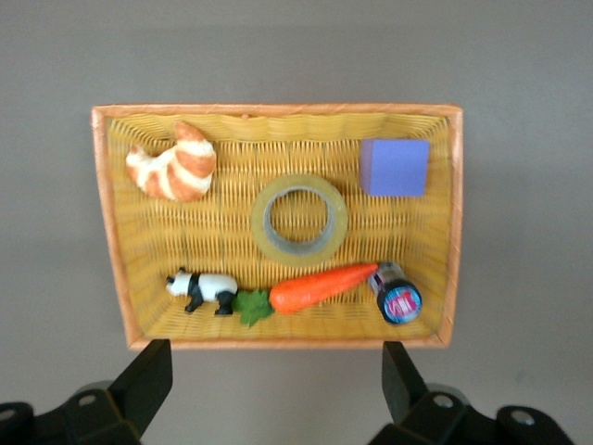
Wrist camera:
which one's actually smaller, the tape at (276, 247) or the basket at (264, 143)?
tape
Pretend the robot grabs the toy carrot at (291, 296) and brings it to the toy croissant at (178, 175). Does the gripper carry it left or right in the frame?
left
From the camera's view, to reach the toy croissant at (178, 175), which way must the tape at (276, 247) travel horizontally?
left
If the gripper fingers can only open to 80 mm, is the toy carrot at (291, 296) too wide to fit between them?
no
With the tape at (276, 247) as the fixed target, is the toy croissant at (178, 175) moved down or up in the image?
down
Measured from the toy croissant at (178, 175), is the toy carrot at (291, 296) up or down in the camera frame?
down
With respect to the picture, does the tape at (276, 247) head down or up to reach the basket at (264, 143)?
up
